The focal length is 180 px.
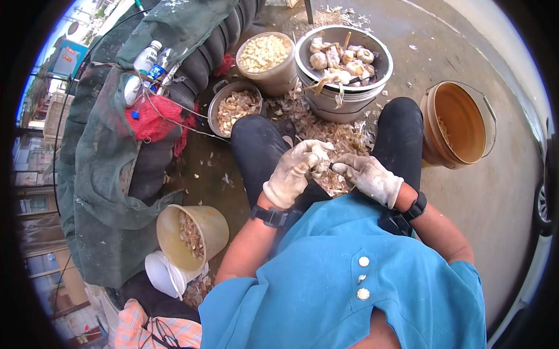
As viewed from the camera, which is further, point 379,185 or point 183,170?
point 183,170

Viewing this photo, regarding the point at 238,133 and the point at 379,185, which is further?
the point at 238,133

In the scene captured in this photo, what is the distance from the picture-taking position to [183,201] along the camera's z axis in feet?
3.193

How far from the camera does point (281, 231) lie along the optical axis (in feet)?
1.159

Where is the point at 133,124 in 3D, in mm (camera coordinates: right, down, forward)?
(-415, -143, 368)

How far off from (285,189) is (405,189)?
0.217m

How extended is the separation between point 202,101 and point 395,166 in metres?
1.055

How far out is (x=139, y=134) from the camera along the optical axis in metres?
0.383

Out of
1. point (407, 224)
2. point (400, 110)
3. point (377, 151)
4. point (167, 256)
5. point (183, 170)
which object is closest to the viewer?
point (407, 224)

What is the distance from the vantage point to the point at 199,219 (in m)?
0.689

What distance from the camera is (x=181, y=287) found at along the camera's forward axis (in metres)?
0.655

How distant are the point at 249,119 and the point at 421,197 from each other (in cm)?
39.7

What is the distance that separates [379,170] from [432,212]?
0.423 ft

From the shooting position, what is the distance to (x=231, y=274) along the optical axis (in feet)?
0.969

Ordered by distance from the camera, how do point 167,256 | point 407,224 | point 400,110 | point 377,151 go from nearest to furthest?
point 407,224, point 400,110, point 377,151, point 167,256

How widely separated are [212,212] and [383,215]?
0.760 m

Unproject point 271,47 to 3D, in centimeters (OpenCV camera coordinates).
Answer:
(-4.0, -55.5, 63.7)

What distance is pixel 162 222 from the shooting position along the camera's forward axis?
2.369 feet

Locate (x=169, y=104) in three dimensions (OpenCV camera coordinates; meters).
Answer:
(-0.312, -0.197, 0.408)

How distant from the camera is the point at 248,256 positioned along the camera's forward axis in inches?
12.17

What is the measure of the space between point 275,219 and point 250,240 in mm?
62

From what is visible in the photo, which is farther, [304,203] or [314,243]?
[304,203]

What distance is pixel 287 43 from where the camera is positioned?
24.84 inches
